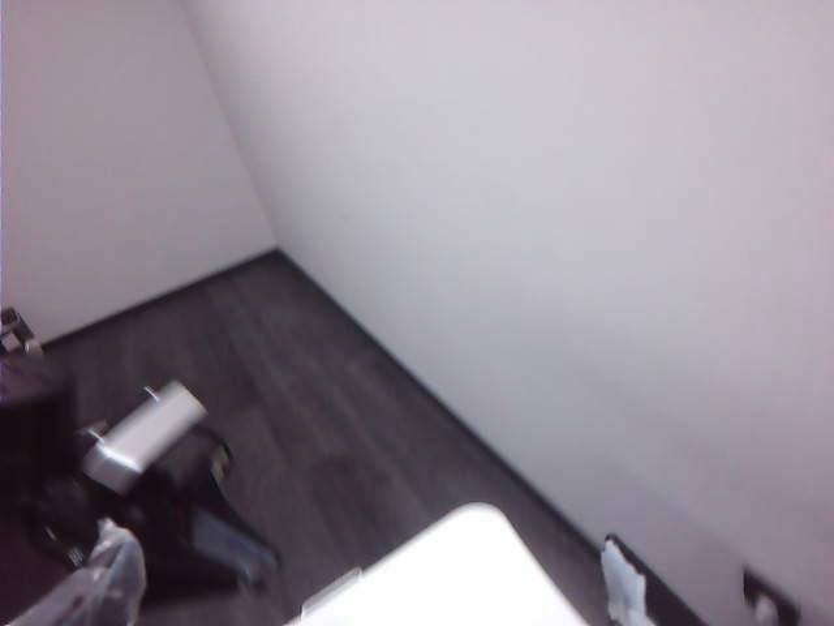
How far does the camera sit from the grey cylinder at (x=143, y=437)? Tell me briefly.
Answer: Looking through the camera, the grey cylinder at (x=143, y=437) is about 32.7 cm away.
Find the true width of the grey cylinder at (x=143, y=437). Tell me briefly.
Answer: In reality, the grey cylinder at (x=143, y=437) is 2.8 cm wide.
